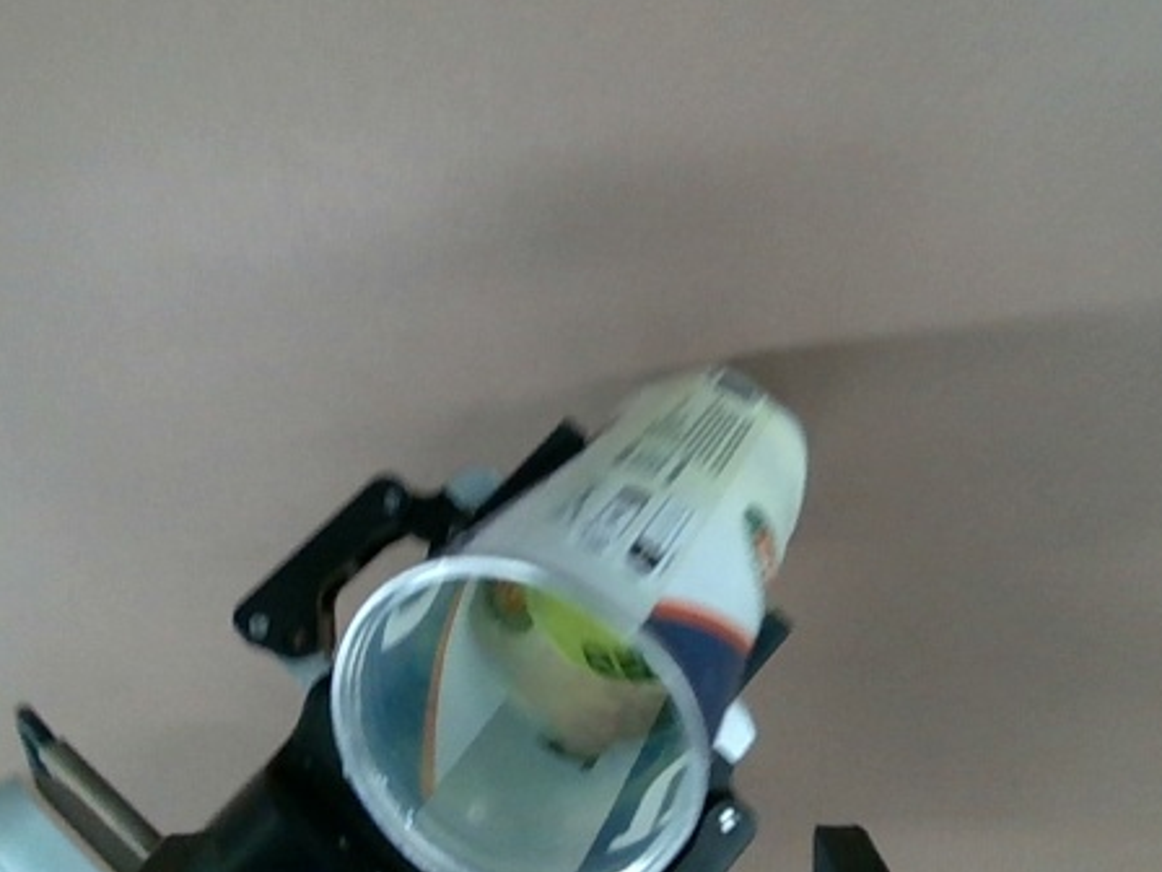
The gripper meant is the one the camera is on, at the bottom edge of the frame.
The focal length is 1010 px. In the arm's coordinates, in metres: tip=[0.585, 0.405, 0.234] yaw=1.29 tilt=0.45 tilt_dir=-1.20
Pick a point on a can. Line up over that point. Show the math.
Can: pixel (535, 686)
Spot straight below the gripper: (642, 642)
Gap right in the image ~ -0.025 m
Gap up in the image ~ -0.015 m
Image right, in the arm's axes = (cos(yaw), sin(yaw)) = (cos(1.29), sin(1.29)) = (0.277, 0.961)
Image up, in the arm's axes = (-sin(yaw), cos(yaw)) = (-0.961, 0.277)
Move = gap right * image right + gap up * image up = -0.025 * (0.277, 0.961) + (-0.015) * (-0.961, 0.277) = (0.007, -0.028) m
Goal = tip + move = (0.585, 0.405) + (0.007, -0.028) = (0.592, 0.377) m
Distance to move = sqrt(0.007**2 + (-0.028)**2) = 0.029 m
Lined up before moving (within 0.02 m)? 0.029 >= 0.02, so no
